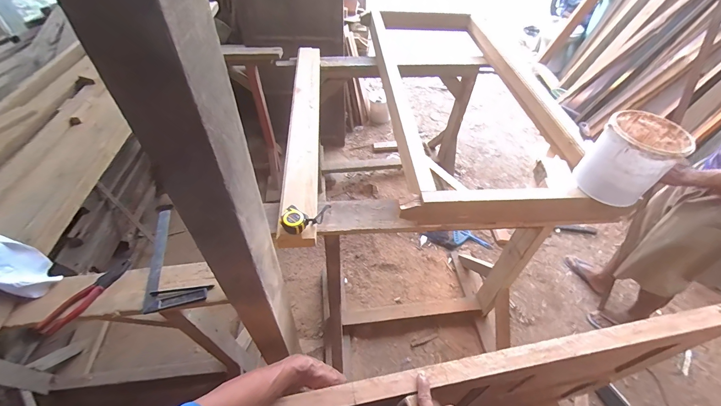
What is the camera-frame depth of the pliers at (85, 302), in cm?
67.9
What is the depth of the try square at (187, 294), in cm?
76.0
